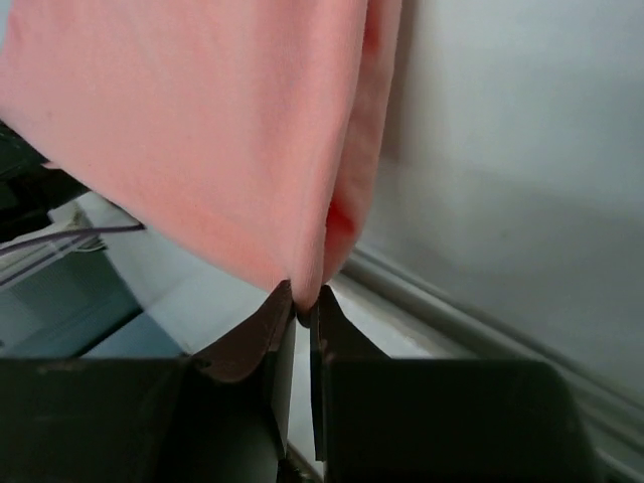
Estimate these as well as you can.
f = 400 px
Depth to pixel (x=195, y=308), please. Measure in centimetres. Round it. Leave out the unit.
55
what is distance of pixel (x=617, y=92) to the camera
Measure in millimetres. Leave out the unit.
85
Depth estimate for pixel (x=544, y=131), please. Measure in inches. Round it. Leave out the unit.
4
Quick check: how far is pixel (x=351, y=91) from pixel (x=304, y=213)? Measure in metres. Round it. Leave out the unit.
0.04
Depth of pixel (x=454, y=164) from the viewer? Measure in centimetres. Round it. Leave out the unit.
12
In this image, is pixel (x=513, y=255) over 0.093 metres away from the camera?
Yes.
